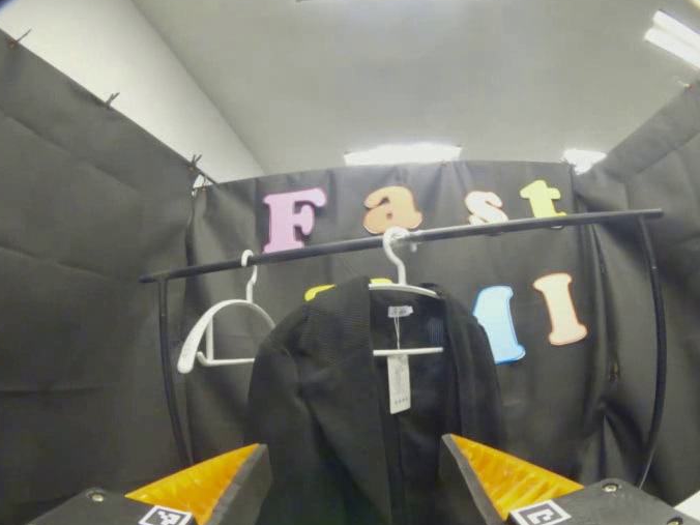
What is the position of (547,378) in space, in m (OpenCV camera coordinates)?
(0.802, 0.523, 1.094)

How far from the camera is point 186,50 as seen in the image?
1828mm

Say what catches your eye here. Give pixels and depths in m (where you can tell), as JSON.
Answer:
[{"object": "black jacket", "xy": [337, 419], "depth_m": 0.326}, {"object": "black rail", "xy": [414, 235], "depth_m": 0.504}, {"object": "empty white hanger", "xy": [217, 331]}]

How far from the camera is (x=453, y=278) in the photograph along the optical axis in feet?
4.188

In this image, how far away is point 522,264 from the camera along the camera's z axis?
4.166 ft

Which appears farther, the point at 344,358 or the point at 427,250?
the point at 427,250

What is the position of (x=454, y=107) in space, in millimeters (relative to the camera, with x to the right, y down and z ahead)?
(873, -1502, 2428)

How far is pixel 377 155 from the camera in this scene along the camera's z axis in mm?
3040

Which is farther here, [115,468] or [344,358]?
[115,468]

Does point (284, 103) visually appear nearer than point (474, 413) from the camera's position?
No

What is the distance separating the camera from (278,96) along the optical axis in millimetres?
2437

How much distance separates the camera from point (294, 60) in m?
2.060

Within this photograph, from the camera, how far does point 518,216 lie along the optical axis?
4.557ft

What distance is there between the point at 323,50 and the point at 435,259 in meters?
1.957

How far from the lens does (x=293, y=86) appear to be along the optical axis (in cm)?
232.9

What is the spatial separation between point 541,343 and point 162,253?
1.583 metres

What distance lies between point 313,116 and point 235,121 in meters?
0.729

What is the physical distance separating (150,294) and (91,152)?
2.132 ft
